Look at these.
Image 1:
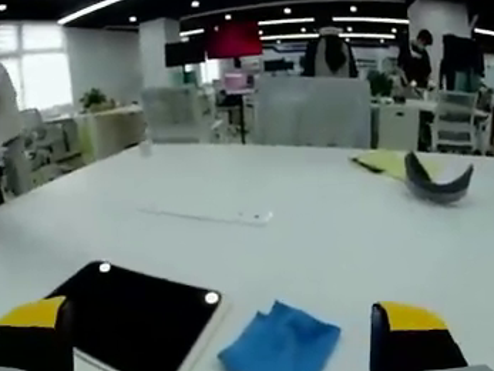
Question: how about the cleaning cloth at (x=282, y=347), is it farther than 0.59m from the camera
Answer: no

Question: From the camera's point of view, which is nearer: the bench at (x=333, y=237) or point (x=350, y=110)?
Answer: the bench at (x=333, y=237)

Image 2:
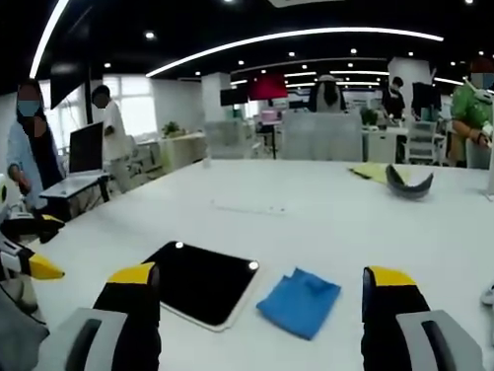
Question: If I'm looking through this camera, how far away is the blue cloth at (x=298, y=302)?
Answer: 0.258m

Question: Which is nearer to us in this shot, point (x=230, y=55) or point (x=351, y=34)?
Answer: point (x=351, y=34)

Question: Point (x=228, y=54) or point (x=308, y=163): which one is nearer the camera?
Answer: point (x=308, y=163)

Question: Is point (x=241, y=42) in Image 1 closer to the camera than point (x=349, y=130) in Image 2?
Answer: no

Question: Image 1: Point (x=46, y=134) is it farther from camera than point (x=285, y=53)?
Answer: no

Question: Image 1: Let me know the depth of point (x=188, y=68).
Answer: 4.293m

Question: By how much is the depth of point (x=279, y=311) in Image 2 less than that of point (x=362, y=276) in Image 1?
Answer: 0.142m

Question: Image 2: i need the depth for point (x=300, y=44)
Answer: 4.387m

